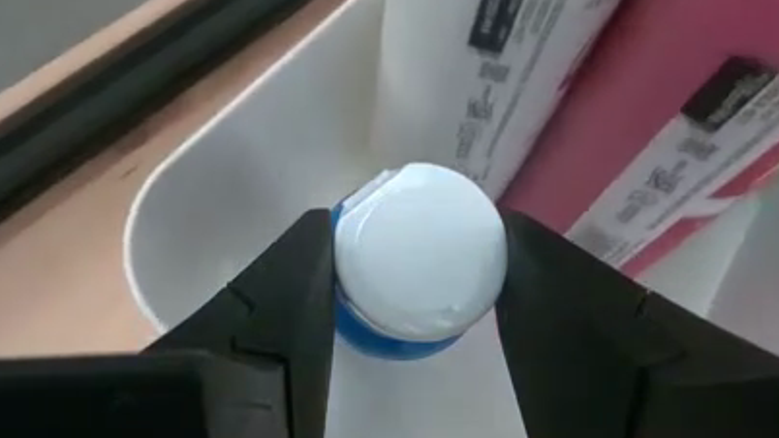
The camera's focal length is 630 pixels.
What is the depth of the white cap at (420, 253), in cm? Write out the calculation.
True size ≈ 3.0 cm
Edge pixels: (417, 163), (424, 357)
Size in pixels = sqrt((424 - 417)^2 + (357 - 163)^2) = 194 px
Depth = focal length * true size / size in pixels = 630 * 3.0 / 194 = 9.7 cm
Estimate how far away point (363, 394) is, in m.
0.186
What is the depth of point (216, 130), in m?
0.140
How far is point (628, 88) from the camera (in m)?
0.125
